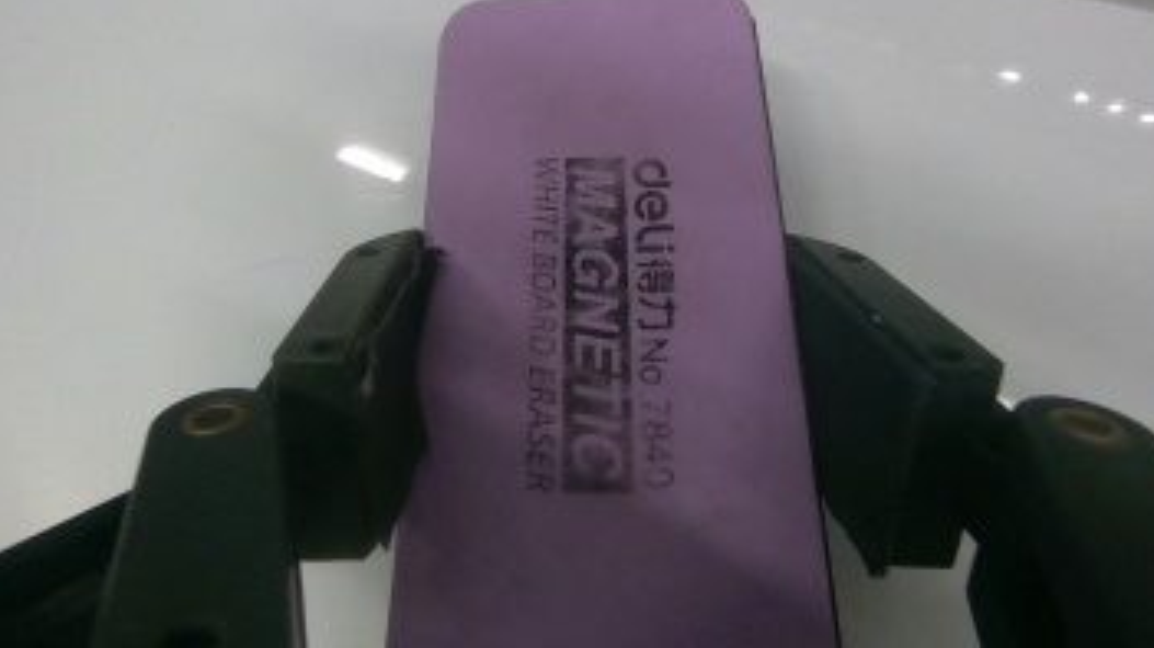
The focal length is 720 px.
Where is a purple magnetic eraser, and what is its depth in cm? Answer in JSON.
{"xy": [609, 527], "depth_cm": 7.5}
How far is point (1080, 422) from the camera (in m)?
0.063
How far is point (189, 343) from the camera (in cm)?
13.2
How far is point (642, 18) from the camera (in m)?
0.098
